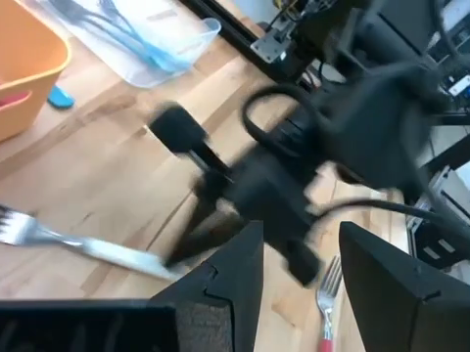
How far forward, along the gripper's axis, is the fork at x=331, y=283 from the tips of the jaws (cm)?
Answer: Looks like 22.3 cm.
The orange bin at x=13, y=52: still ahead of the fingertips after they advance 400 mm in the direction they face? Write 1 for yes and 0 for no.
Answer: 0
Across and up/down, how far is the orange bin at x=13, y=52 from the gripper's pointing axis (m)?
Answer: Move 0.226 m left and 0.065 m up.
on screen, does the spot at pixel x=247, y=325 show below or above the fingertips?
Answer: In the photo, the spot at pixel x=247, y=325 is below the fingertips.
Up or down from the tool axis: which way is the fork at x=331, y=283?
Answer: It's down.
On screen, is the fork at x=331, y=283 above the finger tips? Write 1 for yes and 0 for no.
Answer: 0.
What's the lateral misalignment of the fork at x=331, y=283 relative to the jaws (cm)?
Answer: Around 5.9 cm right.
